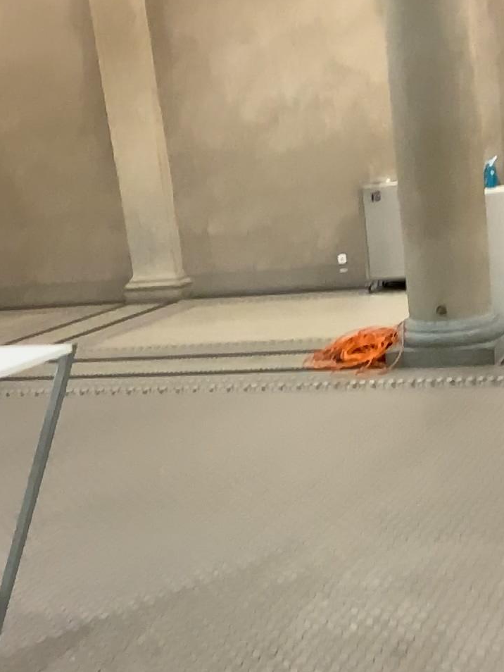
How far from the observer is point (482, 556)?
3.88 meters

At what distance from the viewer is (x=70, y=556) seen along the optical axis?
14.4 ft

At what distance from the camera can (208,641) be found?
3.47 meters

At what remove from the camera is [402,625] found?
3.41 m

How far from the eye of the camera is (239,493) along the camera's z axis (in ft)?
15.9
